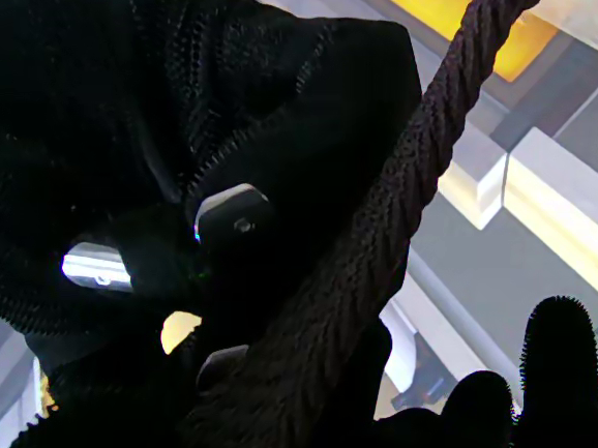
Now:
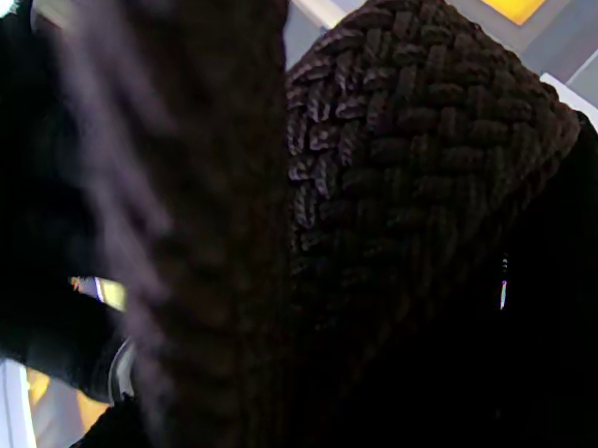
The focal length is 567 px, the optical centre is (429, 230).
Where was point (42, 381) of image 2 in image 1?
hidden
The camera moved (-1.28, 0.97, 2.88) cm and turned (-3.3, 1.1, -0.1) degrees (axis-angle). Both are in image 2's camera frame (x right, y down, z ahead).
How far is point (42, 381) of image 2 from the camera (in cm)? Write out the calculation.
Same point in image 1: hidden, so can't triangulate
Depth ≈ 77.9 cm
